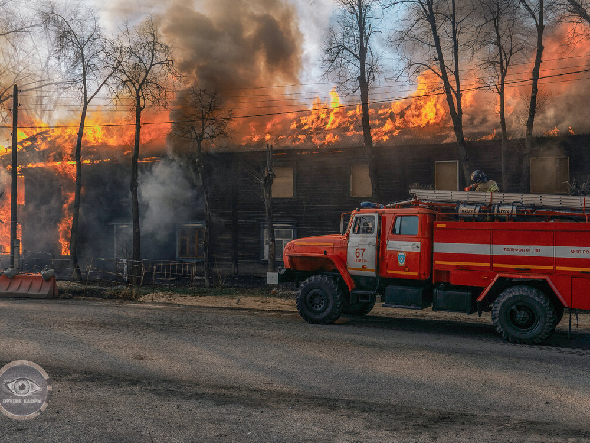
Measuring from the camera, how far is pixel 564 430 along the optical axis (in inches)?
182

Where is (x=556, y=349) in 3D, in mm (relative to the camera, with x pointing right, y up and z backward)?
(4634, -2266, -8119)

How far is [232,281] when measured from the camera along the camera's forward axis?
2281cm

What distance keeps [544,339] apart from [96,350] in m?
7.89

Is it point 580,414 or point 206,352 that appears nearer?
point 580,414

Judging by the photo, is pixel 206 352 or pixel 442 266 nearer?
pixel 206 352

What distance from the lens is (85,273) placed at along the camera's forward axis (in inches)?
987

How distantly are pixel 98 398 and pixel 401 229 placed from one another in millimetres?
6636

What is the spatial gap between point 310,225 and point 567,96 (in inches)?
500

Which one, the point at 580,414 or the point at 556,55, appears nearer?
the point at 580,414

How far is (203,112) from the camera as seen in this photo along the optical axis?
22.8 m

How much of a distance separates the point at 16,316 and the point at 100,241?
17.9 meters

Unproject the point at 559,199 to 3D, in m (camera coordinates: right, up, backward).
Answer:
(5.05, 0.41, -8.73)

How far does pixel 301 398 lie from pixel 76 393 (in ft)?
9.01

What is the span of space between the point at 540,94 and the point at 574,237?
13.9m

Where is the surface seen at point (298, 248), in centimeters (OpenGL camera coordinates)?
(9, -65, -1093)

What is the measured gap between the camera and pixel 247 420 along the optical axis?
488cm

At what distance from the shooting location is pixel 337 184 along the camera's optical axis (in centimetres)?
2290

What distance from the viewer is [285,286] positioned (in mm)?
19748

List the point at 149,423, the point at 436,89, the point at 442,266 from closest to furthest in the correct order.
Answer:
the point at 149,423 → the point at 442,266 → the point at 436,89

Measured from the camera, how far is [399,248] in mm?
9828

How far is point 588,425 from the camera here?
4.77 metres

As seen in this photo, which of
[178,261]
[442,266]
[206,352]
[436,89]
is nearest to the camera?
[206,352]
